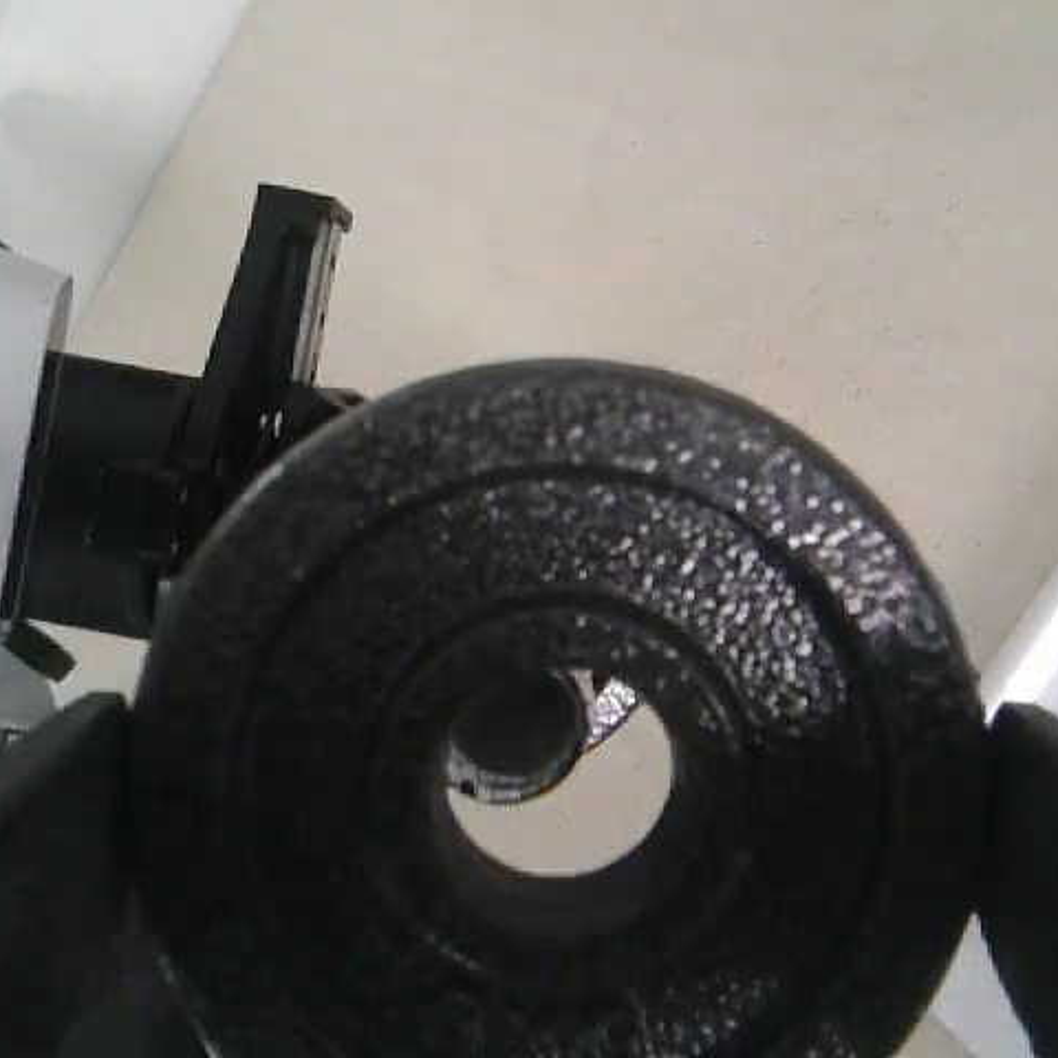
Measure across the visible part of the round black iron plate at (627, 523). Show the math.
Real size ~ 8.4 cm
Opposite edges: (137, 709), (979, 709)
Size in pixels = 979 - 137 = 842 px
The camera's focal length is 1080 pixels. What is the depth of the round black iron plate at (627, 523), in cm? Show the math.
Distance from the camera = focal length * real size / size in pixels = 1080 * 8.4 / 842 = 10.8 cm
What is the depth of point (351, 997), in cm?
10.8
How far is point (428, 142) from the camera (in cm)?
61.8
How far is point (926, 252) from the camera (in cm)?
37.5
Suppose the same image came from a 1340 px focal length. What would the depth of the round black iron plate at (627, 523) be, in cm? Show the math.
Distance from the camera = focal length * real size / size in pixels = 1340 * 8.4 / 842 = 13.4 cm
